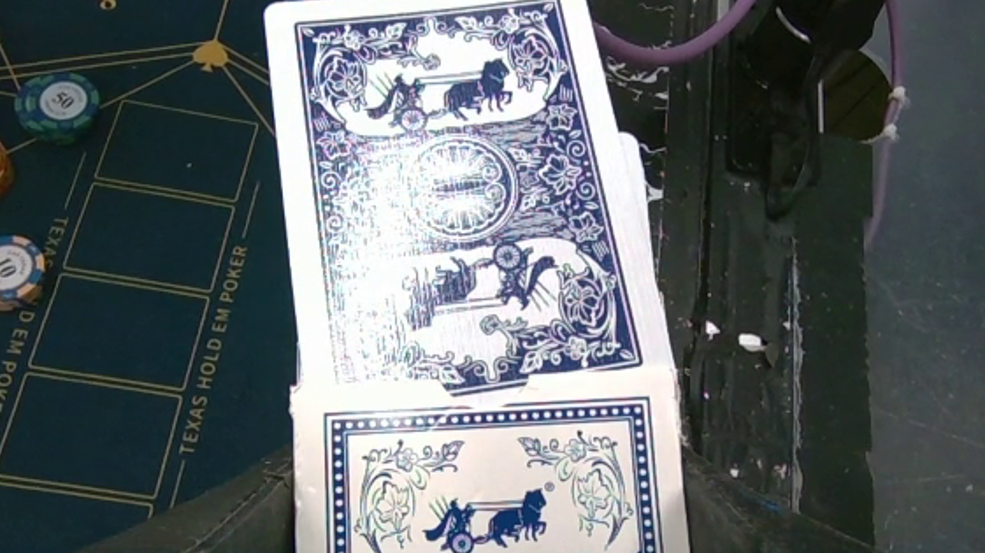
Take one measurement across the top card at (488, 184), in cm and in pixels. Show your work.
True span ≈ 6.2 cm
Endpoints: (287, 207), (625, 170)
Span in the image = √((625 - 287)² + (207 - 170)²) = 340 px
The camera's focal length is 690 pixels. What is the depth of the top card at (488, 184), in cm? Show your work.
Distance from the camera = focal length × true span / span in the image = 690 × 6.2 / 340 = 12.6 cm
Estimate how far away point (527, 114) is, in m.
0.130
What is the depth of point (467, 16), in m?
0.135
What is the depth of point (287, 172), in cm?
12.4
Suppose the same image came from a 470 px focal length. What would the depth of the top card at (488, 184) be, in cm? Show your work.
Distance from the camera = focal length × true span / span in the image = 470 × 6.2 / 340 = 8.6 cm
